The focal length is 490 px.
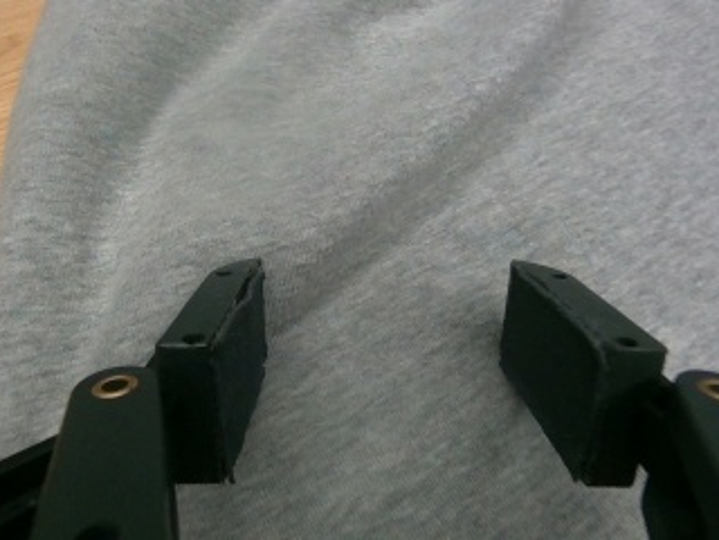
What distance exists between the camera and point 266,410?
87mm

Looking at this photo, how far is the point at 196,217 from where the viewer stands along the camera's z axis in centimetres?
10.1

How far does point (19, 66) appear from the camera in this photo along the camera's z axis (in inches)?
6.19

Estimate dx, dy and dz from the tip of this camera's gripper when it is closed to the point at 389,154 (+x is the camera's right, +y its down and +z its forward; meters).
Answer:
(0.003, -0.035, 0.003)

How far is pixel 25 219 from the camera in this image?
9.4 cm

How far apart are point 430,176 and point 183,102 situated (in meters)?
0.068

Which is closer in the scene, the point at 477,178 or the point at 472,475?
the point at 472,475

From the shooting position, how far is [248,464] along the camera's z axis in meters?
0.083

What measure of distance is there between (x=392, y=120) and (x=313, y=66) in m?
0.035

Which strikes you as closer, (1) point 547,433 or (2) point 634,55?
(1) point 547,433

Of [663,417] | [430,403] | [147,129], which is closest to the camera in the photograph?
[663,417]

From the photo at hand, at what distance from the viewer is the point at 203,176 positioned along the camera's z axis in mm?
109

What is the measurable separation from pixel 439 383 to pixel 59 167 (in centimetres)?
9.0

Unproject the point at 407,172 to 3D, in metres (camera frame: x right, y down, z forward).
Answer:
(0.011, -0.023, 0.114)

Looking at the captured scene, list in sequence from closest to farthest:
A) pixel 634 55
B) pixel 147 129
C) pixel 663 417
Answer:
1. pixel 663 417
2. pixel 147 129
3. pixel 634 55

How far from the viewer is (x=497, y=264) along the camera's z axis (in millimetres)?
106

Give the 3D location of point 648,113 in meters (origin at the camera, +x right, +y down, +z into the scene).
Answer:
(0.083, -0.045, 0.143)

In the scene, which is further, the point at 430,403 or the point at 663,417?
the point at 430,403

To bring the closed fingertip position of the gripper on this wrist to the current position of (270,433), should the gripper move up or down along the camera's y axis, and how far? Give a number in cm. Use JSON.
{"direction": "down", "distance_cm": 2.1}

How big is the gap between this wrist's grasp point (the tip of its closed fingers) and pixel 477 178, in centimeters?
3.9

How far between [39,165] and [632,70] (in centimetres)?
16.8

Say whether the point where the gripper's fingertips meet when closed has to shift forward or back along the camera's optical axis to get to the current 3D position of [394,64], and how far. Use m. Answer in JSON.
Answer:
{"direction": "forward", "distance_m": 0.031}

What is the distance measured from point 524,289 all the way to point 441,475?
3.5 cm

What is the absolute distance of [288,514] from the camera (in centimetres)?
8.0

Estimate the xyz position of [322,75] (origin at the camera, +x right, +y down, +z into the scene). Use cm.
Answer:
(-1.1, -5.6, 14.1)

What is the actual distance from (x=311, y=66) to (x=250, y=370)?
0.098m

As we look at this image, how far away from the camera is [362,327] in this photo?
0.317 feet
